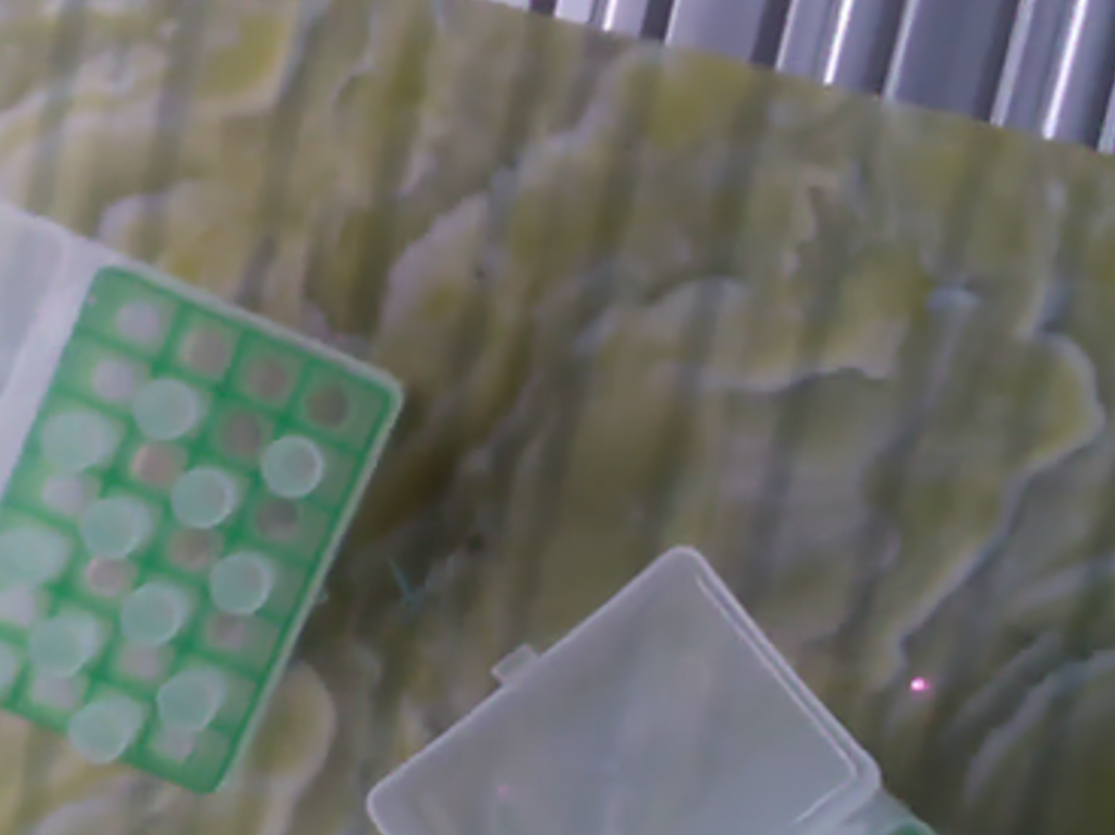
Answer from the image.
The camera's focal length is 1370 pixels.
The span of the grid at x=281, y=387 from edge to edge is 8.4 cm.
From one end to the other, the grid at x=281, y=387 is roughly 12.1 cm.
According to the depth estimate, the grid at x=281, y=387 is 35.9 cm from the camera.
